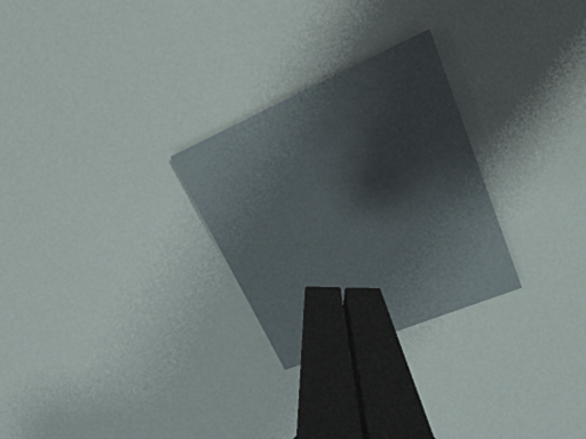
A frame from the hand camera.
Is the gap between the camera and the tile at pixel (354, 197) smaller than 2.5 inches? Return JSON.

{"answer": false}

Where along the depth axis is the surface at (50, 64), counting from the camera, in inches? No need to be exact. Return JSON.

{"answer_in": 6}

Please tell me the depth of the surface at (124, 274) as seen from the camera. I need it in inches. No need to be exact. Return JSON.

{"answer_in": 7}

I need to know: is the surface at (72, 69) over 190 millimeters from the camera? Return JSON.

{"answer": false}

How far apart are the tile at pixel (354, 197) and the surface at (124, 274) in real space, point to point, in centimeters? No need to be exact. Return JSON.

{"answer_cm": 10}

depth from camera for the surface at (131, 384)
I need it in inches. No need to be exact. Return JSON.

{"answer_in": 7}

